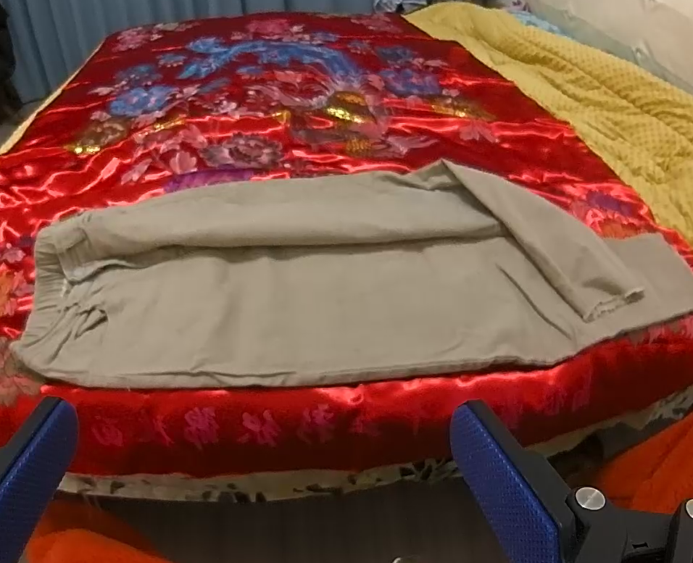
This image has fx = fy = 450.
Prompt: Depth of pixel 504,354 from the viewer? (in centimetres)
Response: 42.8 cm

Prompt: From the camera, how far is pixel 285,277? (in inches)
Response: 19.4 in

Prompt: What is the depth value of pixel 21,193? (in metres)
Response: 0.595 m

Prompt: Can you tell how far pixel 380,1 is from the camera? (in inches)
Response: 87.3 in

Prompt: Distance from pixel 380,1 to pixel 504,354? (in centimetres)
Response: 246.8 cm

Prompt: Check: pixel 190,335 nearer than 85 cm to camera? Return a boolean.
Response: True

